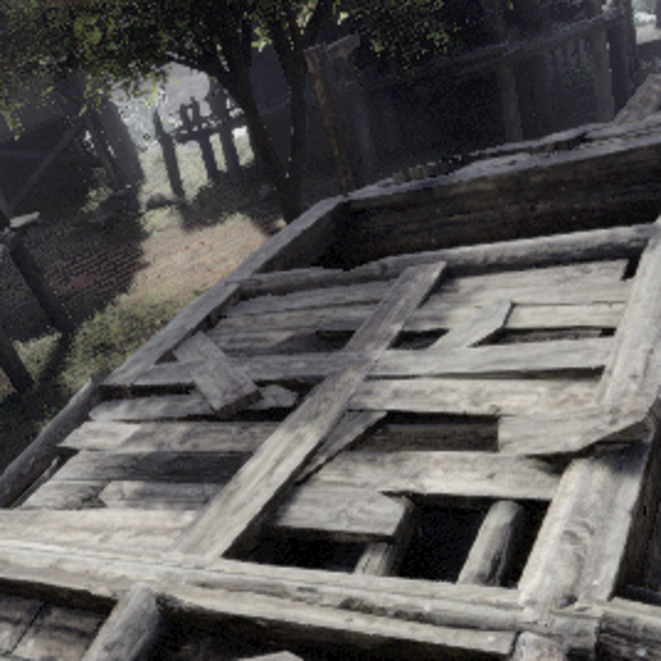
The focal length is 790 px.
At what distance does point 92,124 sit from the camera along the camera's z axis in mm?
25610

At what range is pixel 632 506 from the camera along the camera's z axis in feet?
12.7

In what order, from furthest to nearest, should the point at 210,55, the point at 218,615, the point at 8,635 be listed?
the point at 210,55 → the point at 8,635 → the point at 218,615

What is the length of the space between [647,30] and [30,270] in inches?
1242

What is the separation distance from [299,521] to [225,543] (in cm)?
48

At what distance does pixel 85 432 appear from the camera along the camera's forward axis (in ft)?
22.4

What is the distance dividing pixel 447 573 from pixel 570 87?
2314cm

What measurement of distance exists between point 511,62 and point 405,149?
4931 mm

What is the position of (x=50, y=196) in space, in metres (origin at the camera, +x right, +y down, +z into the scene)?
(-10.84, -4.95, 31.66)

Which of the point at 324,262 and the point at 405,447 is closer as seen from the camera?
the point at 405,447

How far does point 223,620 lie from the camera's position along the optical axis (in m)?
3.97

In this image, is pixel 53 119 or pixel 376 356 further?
pixel 53 119

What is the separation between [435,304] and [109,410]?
307cm

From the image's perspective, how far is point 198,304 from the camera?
28.5 feet

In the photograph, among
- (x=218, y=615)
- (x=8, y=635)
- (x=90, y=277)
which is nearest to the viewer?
(x=218, y=615)

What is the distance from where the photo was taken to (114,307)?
20.1m

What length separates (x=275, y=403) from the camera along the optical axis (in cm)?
603

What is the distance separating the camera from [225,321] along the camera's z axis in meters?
8.32

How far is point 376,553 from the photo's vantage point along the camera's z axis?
4.31 meters

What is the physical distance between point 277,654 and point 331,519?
1146mm

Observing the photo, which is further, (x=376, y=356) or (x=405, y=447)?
(x=376, y=356)

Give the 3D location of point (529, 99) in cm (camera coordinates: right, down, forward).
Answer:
(590, -664, 2526)

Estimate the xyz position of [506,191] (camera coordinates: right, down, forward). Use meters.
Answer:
(2.05, -1.55, 9.69)
